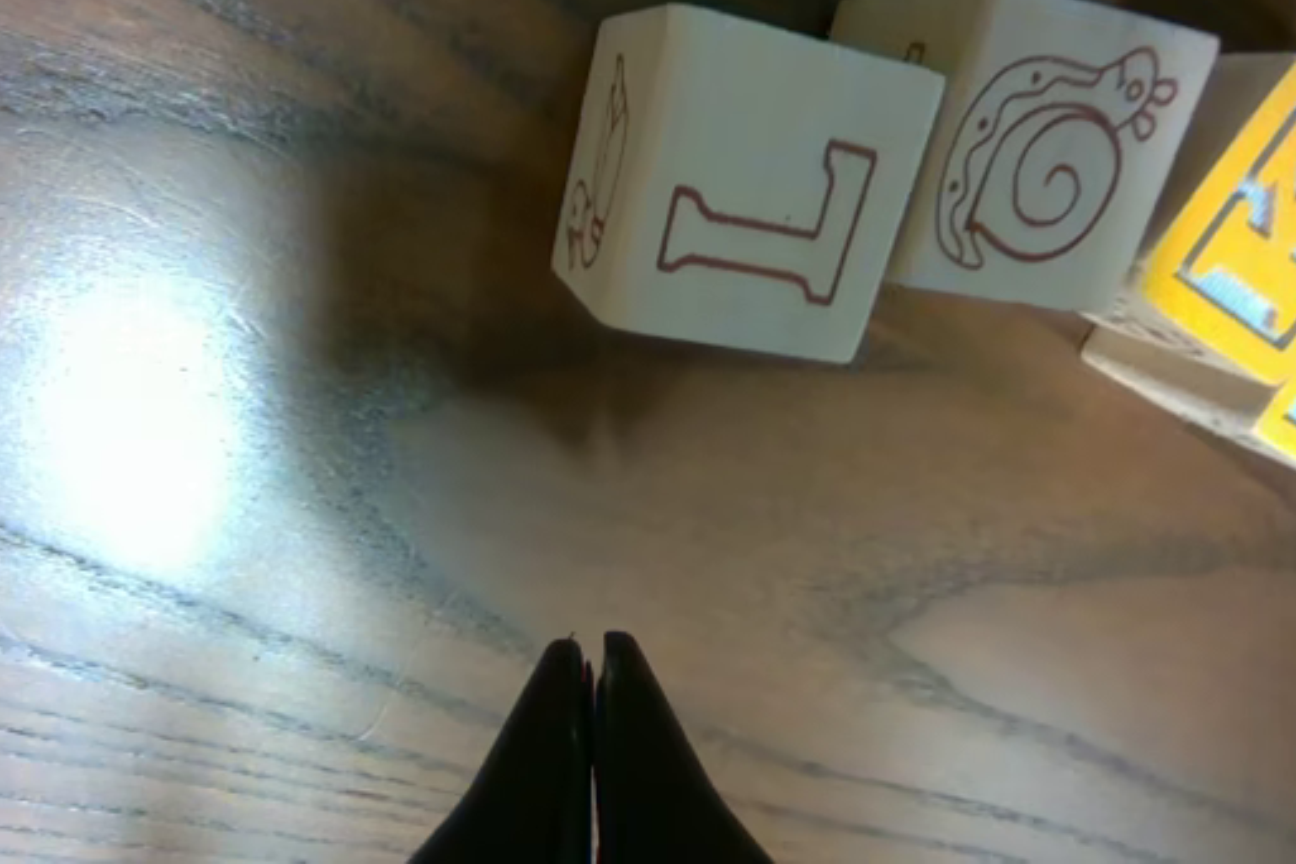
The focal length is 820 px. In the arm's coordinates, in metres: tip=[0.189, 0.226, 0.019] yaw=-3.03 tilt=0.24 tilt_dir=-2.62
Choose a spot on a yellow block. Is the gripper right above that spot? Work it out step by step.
Yellow block: pixel (1287, 233)
Where the gripper would land: (531, 563)
Gap right in the picture ≈ 0.084 m
Gap up in the picture ≈ 0.052 m
Picture right, in the arm's axes = (cos(yaw), sin(yaw)) = (cos(-3.03), sin(-3.03)) = (-0.994, -0.111)
Picture up, in the arm's axes = (-sin(yaw), cos(yaw)) = (0.111, -0.994)
Move = gap right × picture right + gap up × picture up = 0.084 × (-0.994, -0.111) + 0.052 × (0.111, -0.994) = (-0.078, -0.061) m
Target = tip + move = (0.189, 0.226) + (-0.078, -0.061) = (0.111, 0.165) m
Length of the move = √((-0.078)² + (-0.061)²) = 0.099 m
Lined up (within 0.02 m)? 0.099 ≥ 0.02, so no
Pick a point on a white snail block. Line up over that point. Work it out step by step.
White snail block: pixel (1032, 142)
Where the gripper would land: (531, 563)
Gap right in the picture ≈ 0.048 m
Gap up in the picture ≈ 0.062 m
Picture right, in the arm's axes = (cos(yaw), sin(yaw)) = (cos(-3.03), sin(-3.03)) = (-0.994, -0.111)
Picture up, in the arm's axes = (-sin(yaw), cos(yaw)) = (0.111, -0.994)
Move = gap right × picture right + gap up × picture up = 0.048 × (-0.994, -0.111) + 0.062 × (0.111, -0.994) = (-0.041, -0.067) m
Target = tip + move = (0.189, 0.226) + (-0.041, -0.067) = (0.148, 0.159) m
Length of the move = √((-0.041)² + (-0.067)²) = 0.079 m
Already lined up (within 0.02 m)? 0.079 ≥ 0.02, so no
